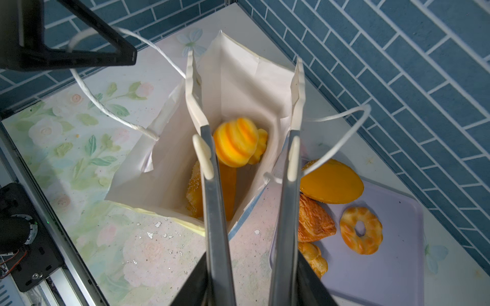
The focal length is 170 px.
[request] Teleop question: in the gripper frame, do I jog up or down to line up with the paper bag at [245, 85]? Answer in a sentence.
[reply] For pointing at the paper bag at [245, 85], the required vertical shift in gripper coordinates is up.
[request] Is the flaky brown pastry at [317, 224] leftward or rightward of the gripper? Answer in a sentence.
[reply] To center on the flaky brown pastry at [317, 224], the arm must translate right.
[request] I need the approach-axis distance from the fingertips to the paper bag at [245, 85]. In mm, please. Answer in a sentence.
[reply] Measured along the approach axis, the fingertips are short of the paper bag at [245, 85] by 194 mm.
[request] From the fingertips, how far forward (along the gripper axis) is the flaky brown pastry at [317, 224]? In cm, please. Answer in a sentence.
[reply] The approach-axis offset between the TCP and the flaky brown pastry at [317, 224] is 21.1 cm.
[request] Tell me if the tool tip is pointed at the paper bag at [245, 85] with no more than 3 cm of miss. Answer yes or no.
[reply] no
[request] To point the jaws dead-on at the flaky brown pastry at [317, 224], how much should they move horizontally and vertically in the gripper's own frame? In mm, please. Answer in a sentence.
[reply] The sideways and vertical offset from the gripper's axis to the flaky brown pastry at [317, 224] is 149 mm right and 196 mm down.
